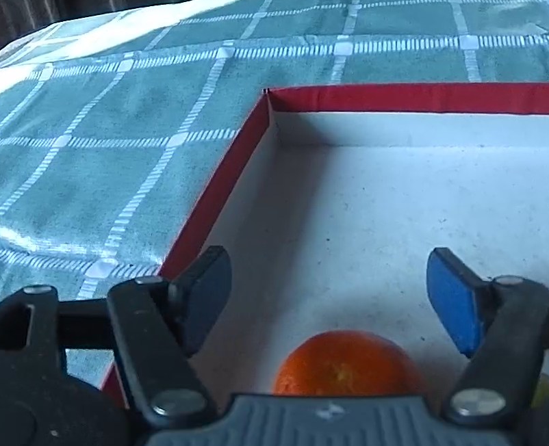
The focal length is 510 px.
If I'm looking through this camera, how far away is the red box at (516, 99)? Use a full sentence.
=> The red box at (516, 99) is at a depth of 22.2 cm.
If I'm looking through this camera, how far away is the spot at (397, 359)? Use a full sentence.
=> The spot at (397, 359) is at a depth of 13.7 cm.
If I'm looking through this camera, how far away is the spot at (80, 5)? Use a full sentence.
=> The spot at (80, 5) is at a depth of 84.1 cm.
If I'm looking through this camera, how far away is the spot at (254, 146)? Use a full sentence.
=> The spot at (254, 146) is at a depth of 24.5 cm.
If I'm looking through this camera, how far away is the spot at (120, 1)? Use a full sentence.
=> The spot at (120, 1) is at a depth of 86.2 cm.
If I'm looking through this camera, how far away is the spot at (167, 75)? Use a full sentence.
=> The spot at (167, 75) is at a depth of 36.9 cm.
